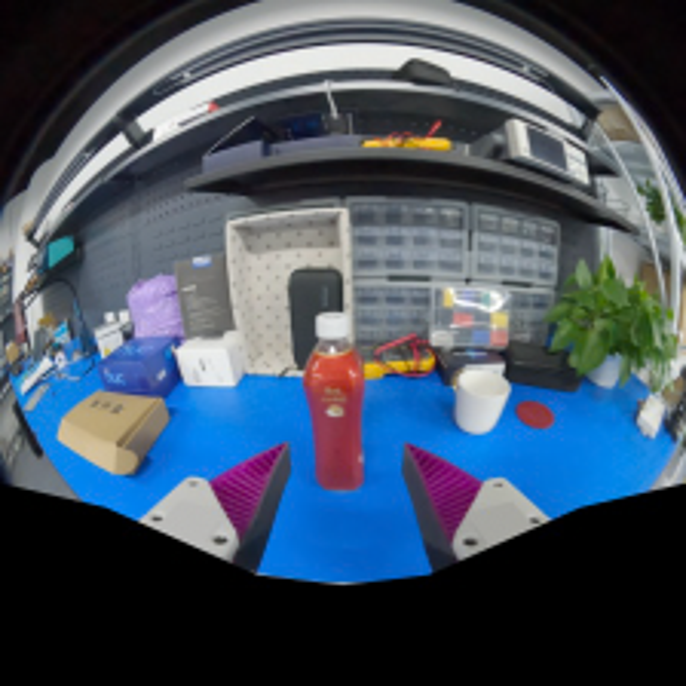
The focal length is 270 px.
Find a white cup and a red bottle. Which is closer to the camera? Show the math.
White cup: pixel (470, 402), depth ≈ 35.6 cm
Red bottle: pixel (335, 372), depth ≈ 24.3 cm
Compare the depths: 24.3 < 35.6
Closer: red bottle
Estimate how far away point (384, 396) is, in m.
0.504
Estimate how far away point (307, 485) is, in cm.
31.4
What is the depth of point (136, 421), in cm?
33.0
